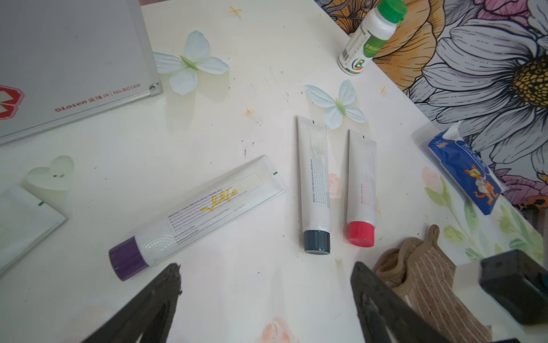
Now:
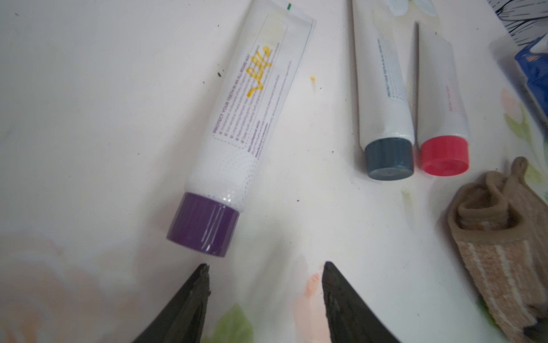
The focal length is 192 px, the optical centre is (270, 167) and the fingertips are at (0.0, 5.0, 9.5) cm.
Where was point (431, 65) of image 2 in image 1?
[354, 166]
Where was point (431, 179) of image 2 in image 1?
[357, 248]
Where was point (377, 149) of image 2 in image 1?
[307, 237]
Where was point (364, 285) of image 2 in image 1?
[303, 332]
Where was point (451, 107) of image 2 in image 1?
[362, 201]
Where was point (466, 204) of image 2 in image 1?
[383, 266]
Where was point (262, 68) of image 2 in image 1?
[222, 199]
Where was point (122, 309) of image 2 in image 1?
out of view
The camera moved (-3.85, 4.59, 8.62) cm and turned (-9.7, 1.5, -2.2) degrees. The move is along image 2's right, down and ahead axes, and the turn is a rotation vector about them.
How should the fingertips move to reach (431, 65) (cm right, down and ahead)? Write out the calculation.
In image 1: (354, 166)
Lens distortion: small
Without the rotation = (354, 166) rotated by (9.7, -1.5, 2.2) degrees = (350, 137)
Parallax in x = 350 - 431 = -81 px
Pixels from centre = 350 - 270 = 80 px
Depth = (focal length · move right - pixels from centre · move ahead) / parallax = (192 · (-3.85) - 80 · 8.62) / (-81) = (-739.2 - 689.6) / (-81) = -1428.8 / (-81) = 17.6 cm
Right of the camera ≈ 14.9 cm
Down from the camera ≈ -8.8 cm
Offset = (right, down, depth) - fingertips = (14.9, -8.8, 17.6) - (0.0, 5.0, 9.5) = (14.9, -13.8, 8.1) cm
Is that point where the fingertips would close? no
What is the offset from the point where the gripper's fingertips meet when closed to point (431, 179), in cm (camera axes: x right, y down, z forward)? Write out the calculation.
In image 1: (357, 248)
Lens distortion: small
Without the rotation = (357, 248) rotated by (9.7, -1.5, 2.2) degrees = (344, 214)
Parallax in x = 344 - 431 = -87 px
Pixels from centre = 344 - 270 = 74 px
Depth = (focal length · move right - pixels from centre · move ahead) / parallax = (192 · (-3.85) - 74 · 8.62) / (-87) = (-739.2 - 637.88) / (-87) = -1377.08 / (-87) = 15.8 cm
Right of the camera ≈ 13.4 cm
Down from the camera ≈ 0.9 cm
Offset = (right, down, depth) - fingertips = (13.4, 0.9, 15.8) - (0.0, 5.0, 9.5) = (13.4, -4.1, 6.3) cm
Is that point where the fingertips would close? no
